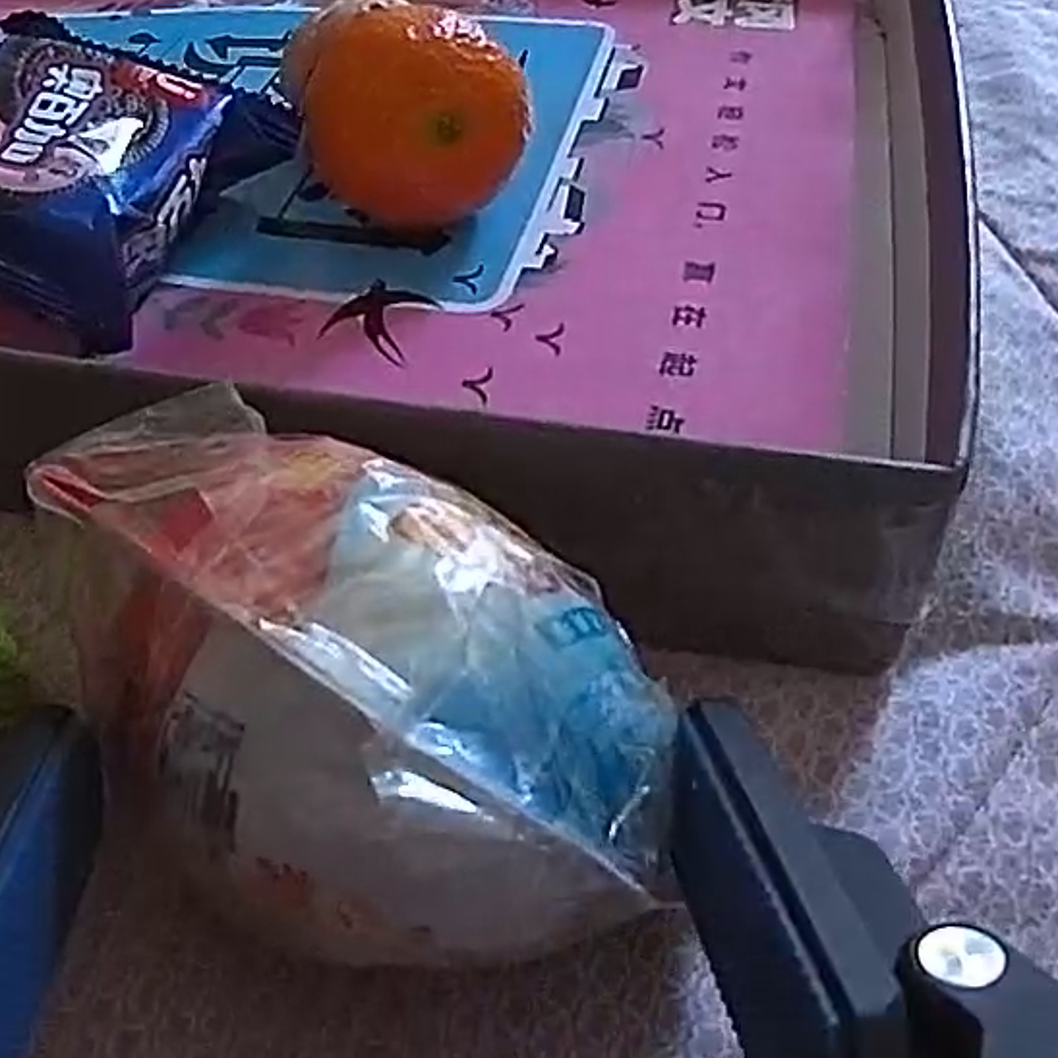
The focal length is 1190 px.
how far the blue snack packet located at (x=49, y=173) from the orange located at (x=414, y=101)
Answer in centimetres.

6.4 centimetres

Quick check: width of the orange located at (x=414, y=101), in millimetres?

42 millimetres

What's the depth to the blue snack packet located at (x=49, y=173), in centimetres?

19.0 centimetres

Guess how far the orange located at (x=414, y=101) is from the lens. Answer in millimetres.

202 millimetres

